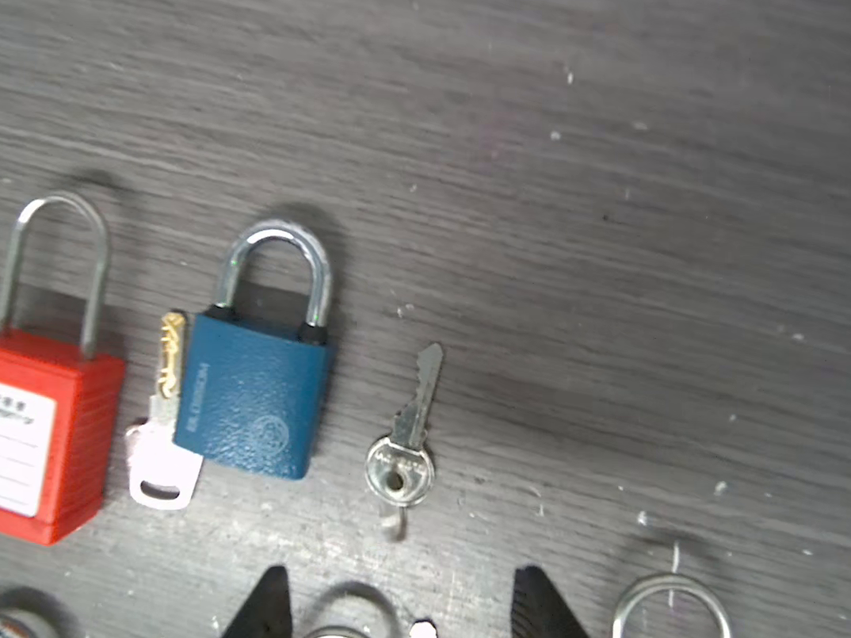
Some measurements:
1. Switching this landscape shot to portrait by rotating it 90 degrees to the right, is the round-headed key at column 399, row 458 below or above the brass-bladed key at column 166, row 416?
below
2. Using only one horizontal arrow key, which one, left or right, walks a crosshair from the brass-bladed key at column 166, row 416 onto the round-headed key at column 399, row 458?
right
